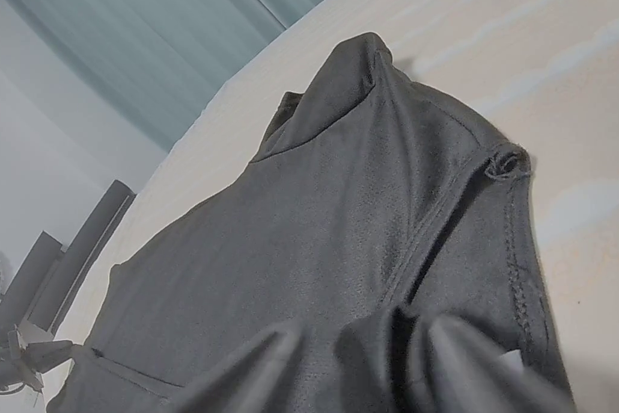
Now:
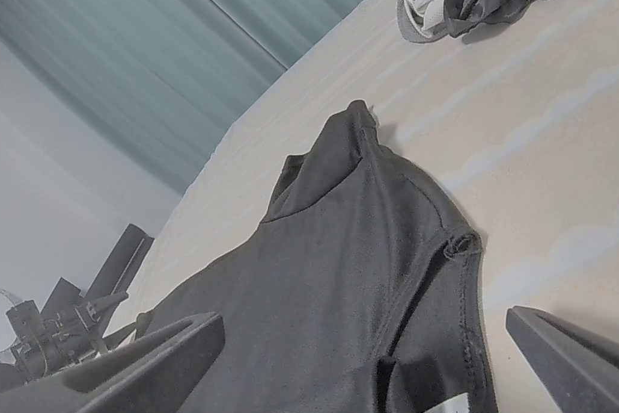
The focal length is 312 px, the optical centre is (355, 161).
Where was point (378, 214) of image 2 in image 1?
[393, 142]
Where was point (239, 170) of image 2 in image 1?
[230, 120]
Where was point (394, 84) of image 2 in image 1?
[409, 24]
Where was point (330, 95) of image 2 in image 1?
[338, 36]
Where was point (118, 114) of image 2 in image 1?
[110, 66]
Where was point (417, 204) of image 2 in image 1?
[444, 127]
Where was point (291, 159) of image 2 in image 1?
[289, 96]
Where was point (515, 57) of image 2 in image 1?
out of view
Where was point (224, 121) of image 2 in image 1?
[218, 79]
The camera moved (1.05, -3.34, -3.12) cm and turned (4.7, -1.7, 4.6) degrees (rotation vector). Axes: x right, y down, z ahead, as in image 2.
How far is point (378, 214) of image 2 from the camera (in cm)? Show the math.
Match in image 1: (393, 142)
Lens distortion: small
With the camera's turn undone = (393, 142) rotated by (-4.7, 1.7, -4.6) degrees = (402, 164)
Parallax in y = 164 − 214 = -50 px
Pixels from centre = 164 − 161 = 3 px
Depth = (focal length × move down − pixels from centre × move ahead) ÷ parallax = (312 × (-3.34) − 3 × (-3.12)) ÷ (-50) = (-1042.08 − (-9.36)) ÷ (-50) = -1032.72 ÷ (-50) = 20.7 cm
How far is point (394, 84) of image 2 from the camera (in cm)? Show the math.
Match in image 1: (409, 24)
Lens distortion: too large to triangulate
Depth ≈ 34.2 cm
